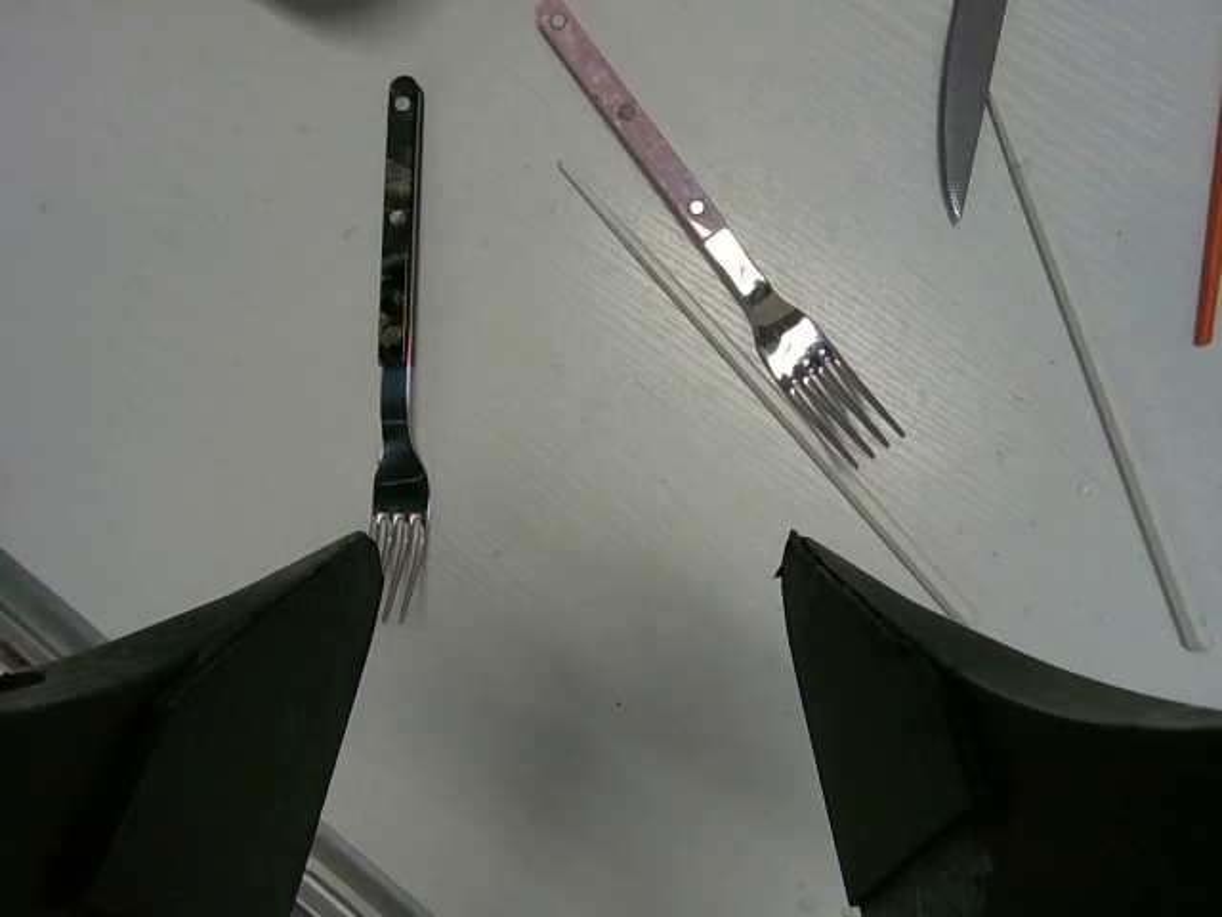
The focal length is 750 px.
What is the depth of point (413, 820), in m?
0.301
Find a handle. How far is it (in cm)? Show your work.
Pixel: (405, 106)
Edge pixels: (395, 367), (406, 77)
Size in the image = √((406 − 395)² + (367 − 77)²) = 290 px
Physical size ≈ 11.6 cm
Depth = focal length × physical size ÷ size in the image = 750 × 11.6 ÷ 290 = 30.0 cm
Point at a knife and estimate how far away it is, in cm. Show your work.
Pixel: (974, 37)
Edge pixels: (940, 103), (985, 112)
Size in the image = √((985 − 940)² + (112 − 103)²) = 46 px
Physical size ≈ 1.7 cm
Depth = focal length × physical size ÷ size in the image = 750 × 1.7 ÷ 46 = 27.7 cm
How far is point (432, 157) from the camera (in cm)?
29.9
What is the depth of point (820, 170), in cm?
27.9
